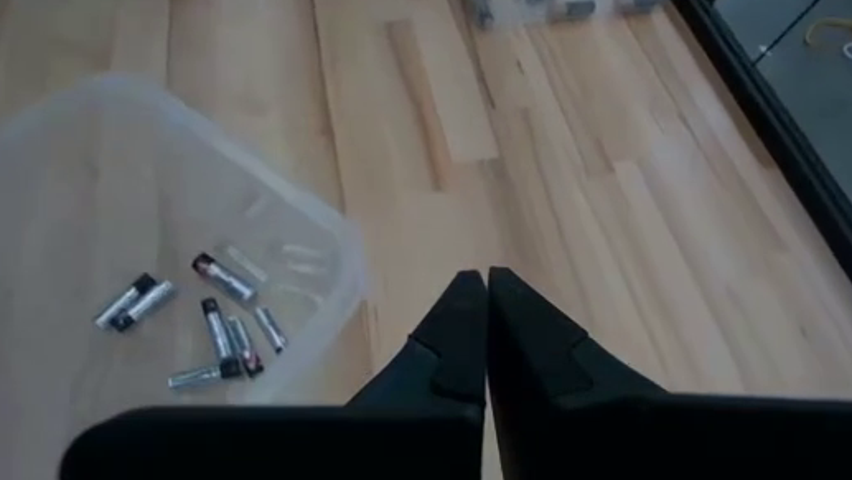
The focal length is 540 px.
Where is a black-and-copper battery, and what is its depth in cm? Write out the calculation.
Position in the image: (243, 347)
Opposite edges: (229, 316), (256, 375)
Apparent size = sqrt((256 - 229)^2 + (375 - 316)^2) = 65 px
Actual size: about 4.4 cm
Depth = focal length * actual size / apparent size = 540 * 4.4 / 65 = 36.6 cm
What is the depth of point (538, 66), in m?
0.51
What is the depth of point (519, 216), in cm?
42.6
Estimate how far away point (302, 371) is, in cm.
35.0
